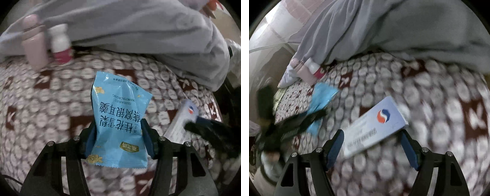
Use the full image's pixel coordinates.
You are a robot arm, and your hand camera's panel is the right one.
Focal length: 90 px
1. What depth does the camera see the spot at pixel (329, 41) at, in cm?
The depth is 19.3 cm.
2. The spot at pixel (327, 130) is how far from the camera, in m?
0.206 m or so.
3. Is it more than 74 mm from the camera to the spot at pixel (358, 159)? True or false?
true
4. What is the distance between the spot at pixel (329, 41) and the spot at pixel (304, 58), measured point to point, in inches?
Just about 8.4 in.
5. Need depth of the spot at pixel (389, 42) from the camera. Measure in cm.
Its depth is about 15.0 cm.
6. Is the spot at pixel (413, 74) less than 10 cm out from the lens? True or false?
false
